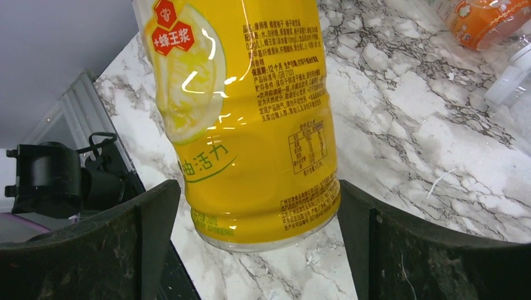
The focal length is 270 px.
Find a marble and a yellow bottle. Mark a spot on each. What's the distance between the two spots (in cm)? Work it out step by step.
Marble: pixel (434, 151), depth ≈ 28.0 cm
Yellow bottle: pixel (235, 50), depth ≈ 8.4 cm
Gap across the image ≈ 18.6 cm
Depth gap = 28.0 - 8.4 = 19.6 cm
Distance = √(gap across the image² + depth gap²) = √(18.6² + 19.6²) = 27.0 cm
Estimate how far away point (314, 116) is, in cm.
9.7
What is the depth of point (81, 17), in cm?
49.2
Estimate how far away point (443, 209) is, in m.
0.266
